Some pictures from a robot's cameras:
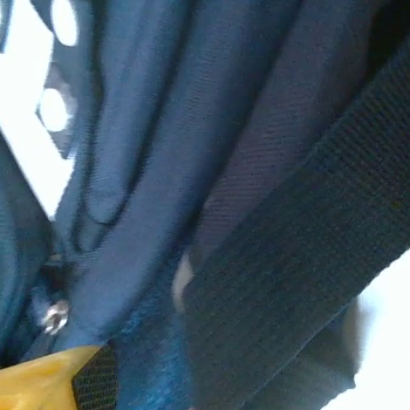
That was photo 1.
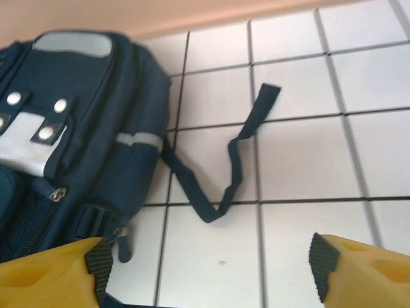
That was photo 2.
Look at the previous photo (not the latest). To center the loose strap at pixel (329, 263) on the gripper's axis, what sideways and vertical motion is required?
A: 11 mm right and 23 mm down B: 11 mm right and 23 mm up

B

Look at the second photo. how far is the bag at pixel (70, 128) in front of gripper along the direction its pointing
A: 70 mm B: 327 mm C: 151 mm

C

